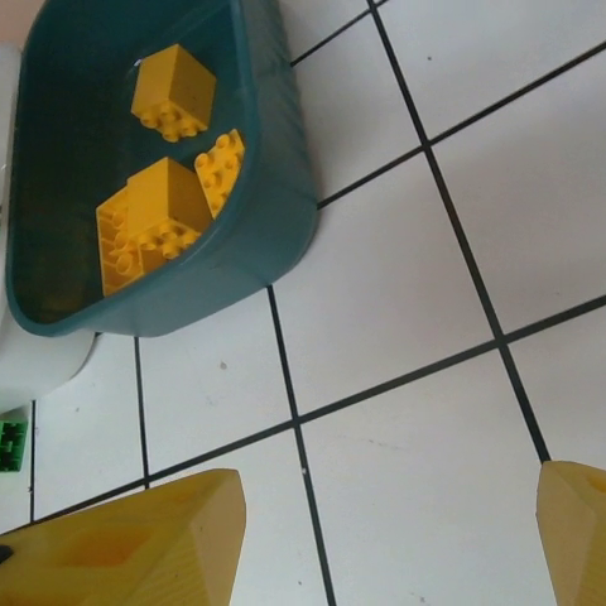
The white container near (19,366) or the green lego near (0,441): which is closer to the fingertips of the gripper? Answer: the white container
Would you say the yellow brick near (173,94) sits to the left of the gripper? Return a boolean. Answer: true
Does the gripper undershoot the yellow brick near (173,94) with its fingertips when it advances 50 cm in its pointing direction? Return a boolean. Answer: false
For reaching the yellow brick near (173,94), does the green lego near (0,441) go up or down in the picture? Answer: up
